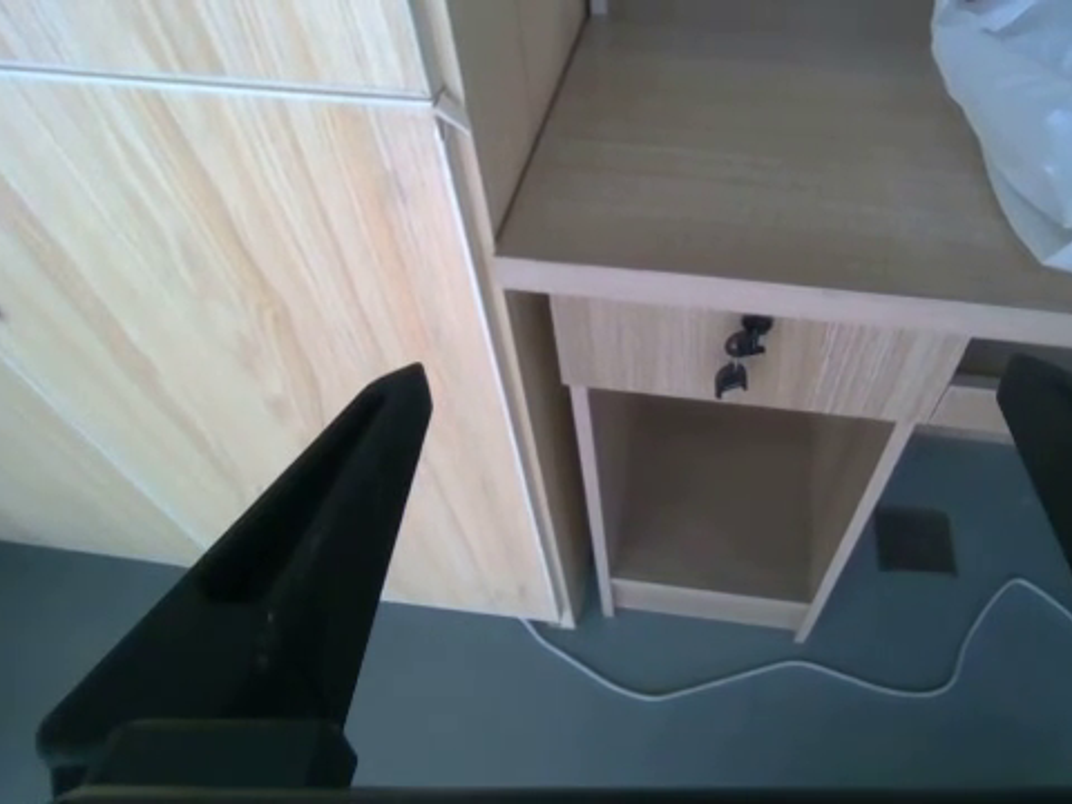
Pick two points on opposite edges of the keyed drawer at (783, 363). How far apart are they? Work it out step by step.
Physical size ≈ 27.3 cm
Opposite edges: (559, 342), (948, 379)
Size in pixels = √((948 − 559)² + (379 − 342)²) = 391 px
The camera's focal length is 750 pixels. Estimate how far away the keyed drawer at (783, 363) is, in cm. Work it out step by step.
Distance from the camera = focal length × physical size / size in pixels = 750 × 27.3 / 391 = 52.4 cm
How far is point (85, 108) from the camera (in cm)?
39.4
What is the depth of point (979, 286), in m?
0.450
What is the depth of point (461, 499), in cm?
67.8
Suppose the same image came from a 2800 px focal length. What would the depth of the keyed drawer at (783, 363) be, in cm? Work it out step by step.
Distance from the camera = focal length × physical size / size in pixels = 2800 × 27.3 / 391 = 195.5 cm
